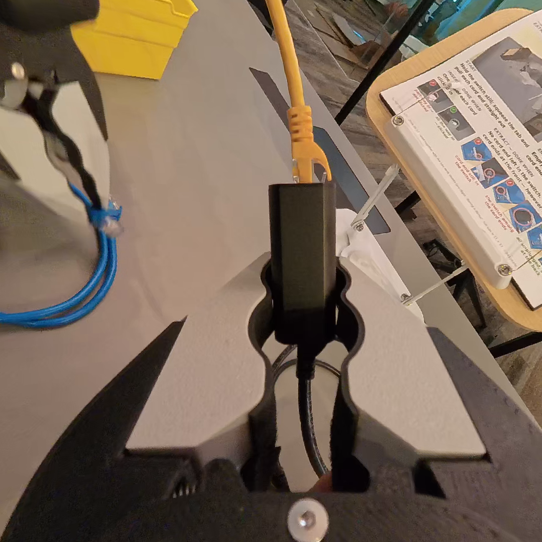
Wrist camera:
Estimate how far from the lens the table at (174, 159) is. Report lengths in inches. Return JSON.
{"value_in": 16.5}
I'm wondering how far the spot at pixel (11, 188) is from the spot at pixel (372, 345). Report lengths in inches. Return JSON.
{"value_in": 13.1}
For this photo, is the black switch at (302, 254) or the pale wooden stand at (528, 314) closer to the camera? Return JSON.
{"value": "black switch"}
